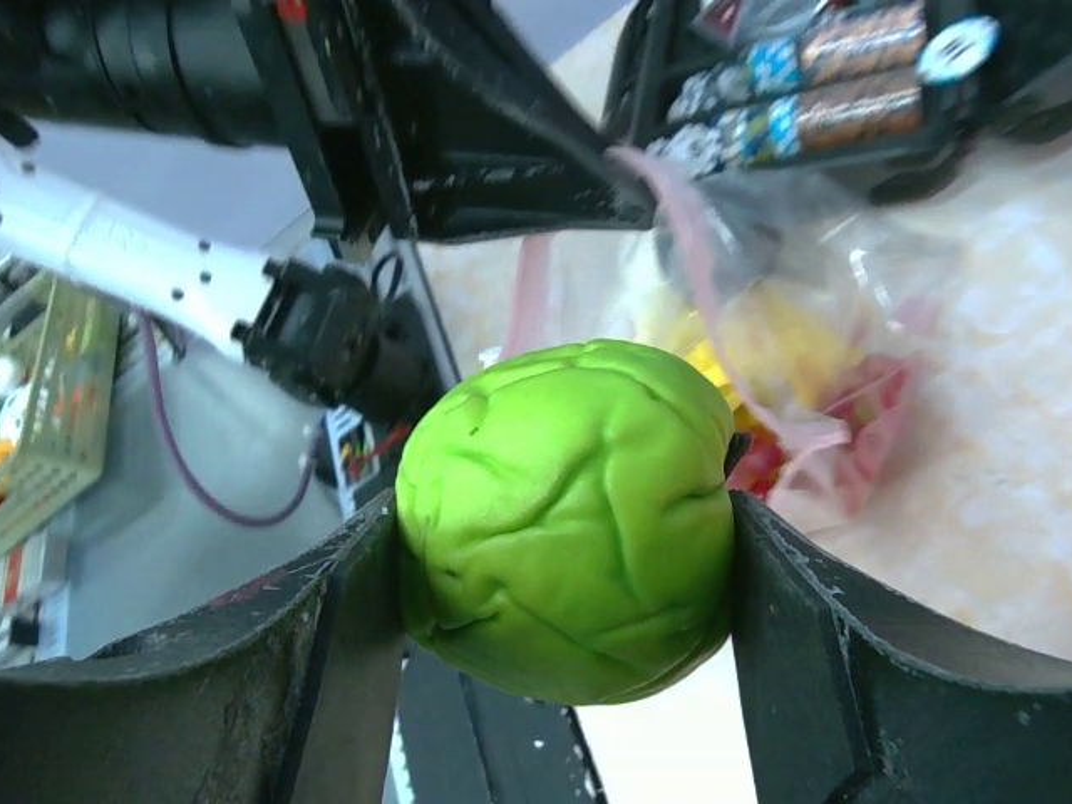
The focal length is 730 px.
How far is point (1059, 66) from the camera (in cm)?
33.9
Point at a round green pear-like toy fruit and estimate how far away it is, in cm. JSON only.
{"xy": [560, 481], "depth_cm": 11.2}
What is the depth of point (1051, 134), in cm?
37.3
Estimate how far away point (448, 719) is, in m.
0.453
